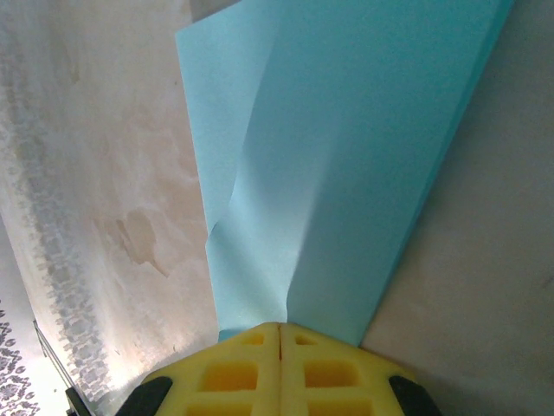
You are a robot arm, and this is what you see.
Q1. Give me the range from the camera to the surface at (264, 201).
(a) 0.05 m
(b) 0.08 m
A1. b

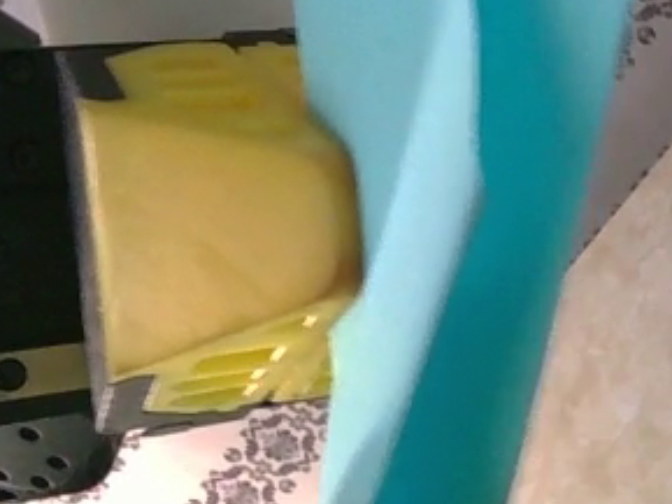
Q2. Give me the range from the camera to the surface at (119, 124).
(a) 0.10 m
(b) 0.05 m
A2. a

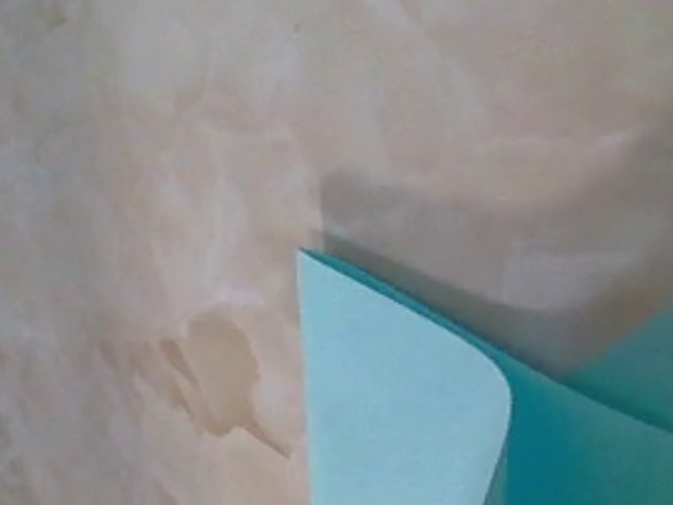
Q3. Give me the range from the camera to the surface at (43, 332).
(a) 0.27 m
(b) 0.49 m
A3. a

